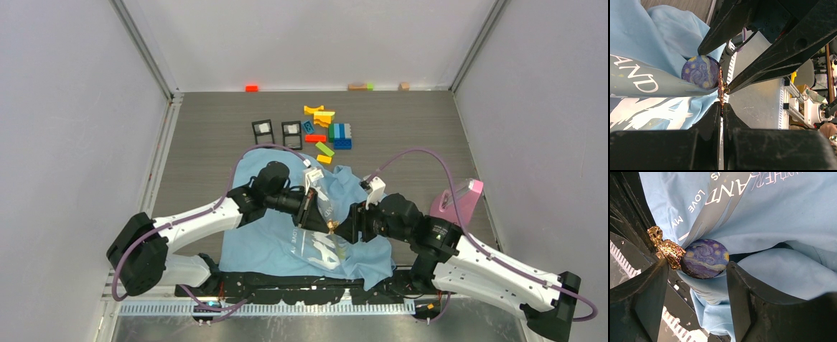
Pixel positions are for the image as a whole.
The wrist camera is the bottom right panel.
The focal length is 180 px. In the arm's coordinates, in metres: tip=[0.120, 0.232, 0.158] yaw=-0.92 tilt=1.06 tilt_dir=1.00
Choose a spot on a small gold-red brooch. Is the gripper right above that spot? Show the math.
Small gold-red brooch: at (666, 249)
Going straight down, the gripper lands at: (696, 263)
Error right in the picture ≈ -0.015 m
Error up in the picture ≈ 0.012 m
Picture right, in the arm's axes = (cos(yaw), sin(yaw)) = (cos(-0.92), sin(-0.92)) = (0.606, -0.796)
Picture up, in the arm's axes = (-sin(yaw), cos(yaw)) = (0.796, 0.606)
Move = error right · picture right + error up · picture up = -0.015 · (0.606, -0.796) + 0.012 · (0.796, 0.606) = (0.000, 0.019) m
Goal = tip + move = (0.120, 0.232) + (0.000, 0.019) = (0.120, 0.251) m
Distance to move = √(0.000² + 0.019²) = 0.019 m
Lined up (within 0.02 m)? 0.019 < 0.02, so yes
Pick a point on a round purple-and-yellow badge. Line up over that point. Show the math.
Round purple-and-yellow badge: at (704, 258)
Going straight down, the gripper lands at: (696, 263)
Error right in the picture ≈ 0.004 m
Error up in the picture ≈ 0.004 m
Picture right, in the arm's axes = (cos(yaw), sin(yaw)) = (cos(-0.92), sin(-0.92)) = (0.606, -0.796)
Picture up, in the arm's axes = (-sin(yaw), cos(yaw)) = (0.796, 0.606)
Move = error right · picture right + error up · picture up = 0.004 · (0.606, -0.796) + 0.004 · (0.796, 0.606) = (0.006, -0.001) m
Goal = tip + move = (0.120, 0.232) + (0.006, -0.001) = (0.126, 0.231) m
Distance to move = √(0.006² + (-0.001)²) = 0.006 m
Lined up before moving (within 0.02 m)? 0.006 < 0.02, so yes
